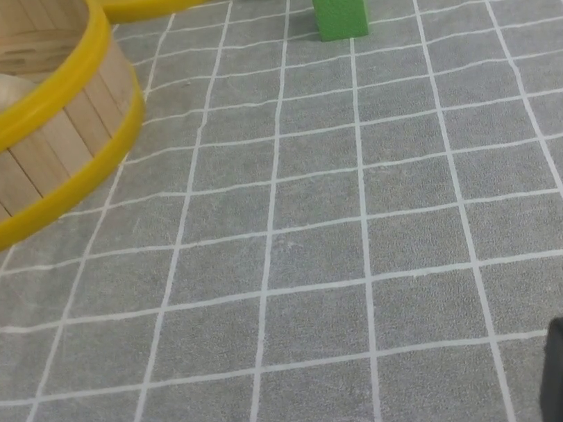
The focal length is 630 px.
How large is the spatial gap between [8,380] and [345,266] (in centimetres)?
16.0

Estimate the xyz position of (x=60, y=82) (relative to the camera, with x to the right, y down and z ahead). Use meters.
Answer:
(-0.118, -0.069, 0.357)

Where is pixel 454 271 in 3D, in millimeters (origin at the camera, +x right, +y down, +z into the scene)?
(77, 27, 276)

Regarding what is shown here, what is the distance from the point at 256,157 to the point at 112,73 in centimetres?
10.5

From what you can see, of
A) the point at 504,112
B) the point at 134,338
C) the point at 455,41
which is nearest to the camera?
the point at 134,338

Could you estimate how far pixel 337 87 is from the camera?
406 mm

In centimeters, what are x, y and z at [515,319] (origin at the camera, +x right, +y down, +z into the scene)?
(9.5, 4.5, 25.0)

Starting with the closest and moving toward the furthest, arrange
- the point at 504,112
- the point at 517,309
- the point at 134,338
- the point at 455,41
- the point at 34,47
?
the point at 517,309, the point at 134,338, the point at 504,112, the point at 455,41, the point at 34,47

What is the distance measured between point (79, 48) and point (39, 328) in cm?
16.0

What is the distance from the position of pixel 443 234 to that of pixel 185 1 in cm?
34.9

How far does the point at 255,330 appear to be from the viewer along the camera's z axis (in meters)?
0.282

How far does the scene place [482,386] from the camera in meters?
0.233

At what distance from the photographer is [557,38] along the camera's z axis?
385mm

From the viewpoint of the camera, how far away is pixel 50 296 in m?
0.331

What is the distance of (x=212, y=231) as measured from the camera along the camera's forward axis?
1.100 ft

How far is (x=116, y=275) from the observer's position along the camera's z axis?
1.082ft

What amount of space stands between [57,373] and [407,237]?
17.0 cm

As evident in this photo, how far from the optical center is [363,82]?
0.403 meters

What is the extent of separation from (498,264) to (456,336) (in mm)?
42

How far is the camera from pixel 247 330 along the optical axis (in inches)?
11.15

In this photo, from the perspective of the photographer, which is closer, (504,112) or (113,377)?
(113,377)

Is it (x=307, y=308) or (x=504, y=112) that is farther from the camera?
(x=504, y=112)
